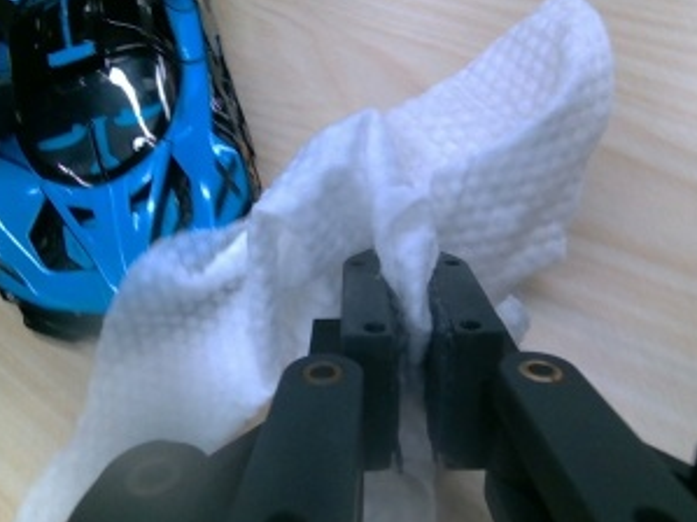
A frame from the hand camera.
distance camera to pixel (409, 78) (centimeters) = 15
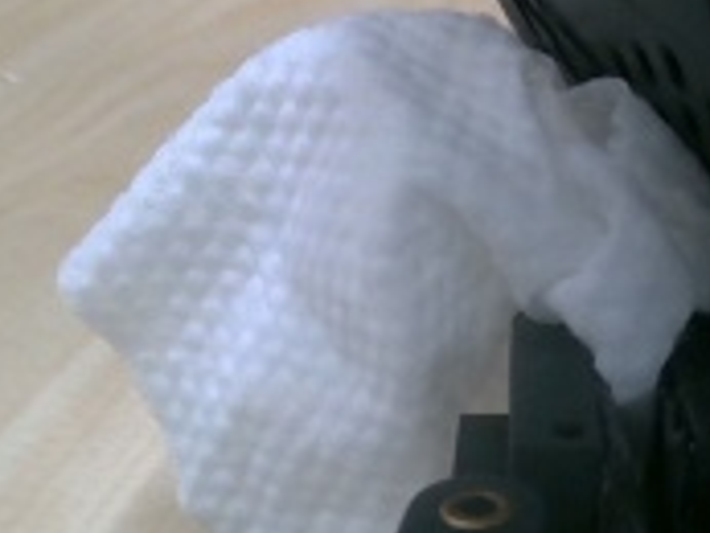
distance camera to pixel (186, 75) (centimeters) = 20
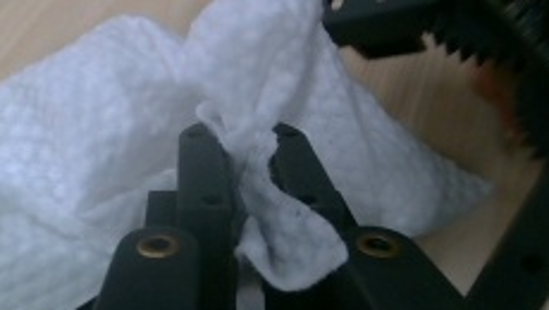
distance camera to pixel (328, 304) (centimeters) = 7
